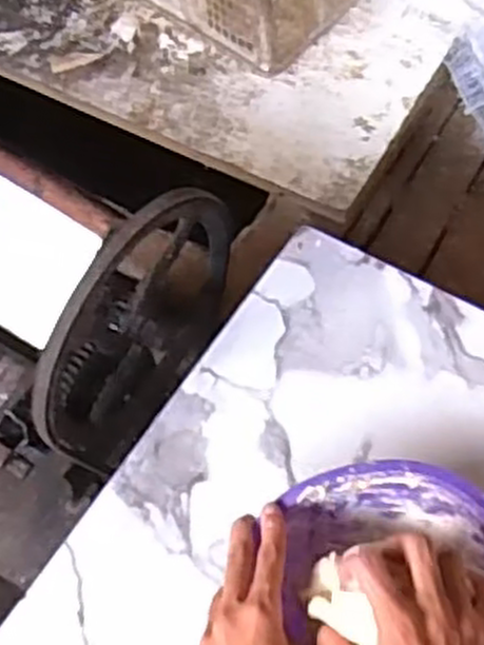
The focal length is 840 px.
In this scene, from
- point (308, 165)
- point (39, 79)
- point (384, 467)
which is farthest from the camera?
point (39, 79)

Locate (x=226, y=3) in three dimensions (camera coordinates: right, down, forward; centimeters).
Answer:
(-2.1, -44.2, 117.2)

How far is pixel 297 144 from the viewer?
1132mm

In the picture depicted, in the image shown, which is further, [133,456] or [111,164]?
[111,164]

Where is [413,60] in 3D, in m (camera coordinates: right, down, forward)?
(0.244, -0.371, 1.183)

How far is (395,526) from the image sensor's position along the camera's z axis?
0.635 m

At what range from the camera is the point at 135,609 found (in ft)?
2.116

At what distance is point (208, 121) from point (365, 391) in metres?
0.577

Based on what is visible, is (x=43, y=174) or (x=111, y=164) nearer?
(x=43, y=174)

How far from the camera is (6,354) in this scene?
0.762 metres

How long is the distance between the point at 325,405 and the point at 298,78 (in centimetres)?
63.4

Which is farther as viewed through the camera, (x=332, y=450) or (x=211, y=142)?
(x=211, y=142)

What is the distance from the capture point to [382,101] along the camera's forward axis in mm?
1154

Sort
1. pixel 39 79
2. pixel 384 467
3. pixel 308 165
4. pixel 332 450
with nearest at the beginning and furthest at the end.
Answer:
1. pixel 384 467
2. pixel 332 450
3. pixel 308 165
4. pixel 39 79

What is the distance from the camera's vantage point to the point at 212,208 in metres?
0.790

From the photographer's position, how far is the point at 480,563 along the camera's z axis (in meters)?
0.598

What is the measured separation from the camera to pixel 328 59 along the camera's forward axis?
1.207 m

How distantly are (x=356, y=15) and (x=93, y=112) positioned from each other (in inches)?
16.30

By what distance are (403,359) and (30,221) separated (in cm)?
38.6

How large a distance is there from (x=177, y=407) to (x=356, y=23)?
29.75 inches

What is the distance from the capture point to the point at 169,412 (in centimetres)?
72.4

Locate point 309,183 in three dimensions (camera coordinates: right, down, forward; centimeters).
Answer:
(8.9, -18.2, 110.1)

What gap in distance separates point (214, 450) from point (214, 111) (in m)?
0.614
